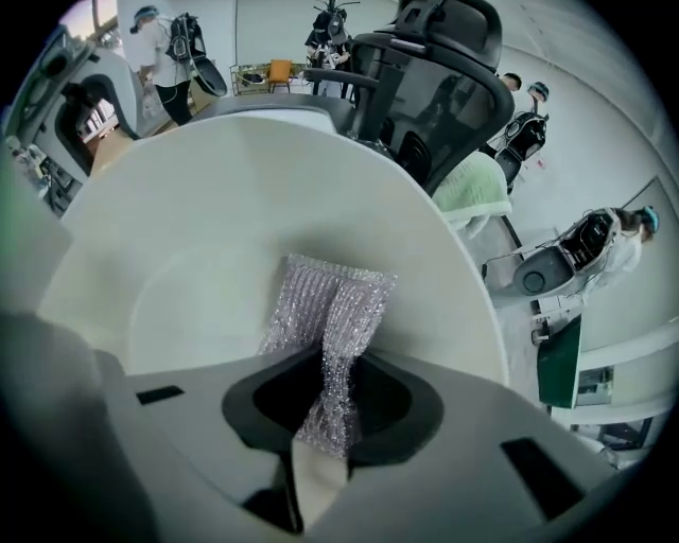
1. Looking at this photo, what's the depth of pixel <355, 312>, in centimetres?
9.3 centimetres.
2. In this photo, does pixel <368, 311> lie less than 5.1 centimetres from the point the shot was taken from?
No.
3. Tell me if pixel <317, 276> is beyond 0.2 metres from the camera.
No.
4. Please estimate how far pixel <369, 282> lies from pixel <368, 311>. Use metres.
0.017 metres.
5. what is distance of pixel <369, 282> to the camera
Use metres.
0.096 metres.
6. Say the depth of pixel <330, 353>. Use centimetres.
9.3 centimetres.
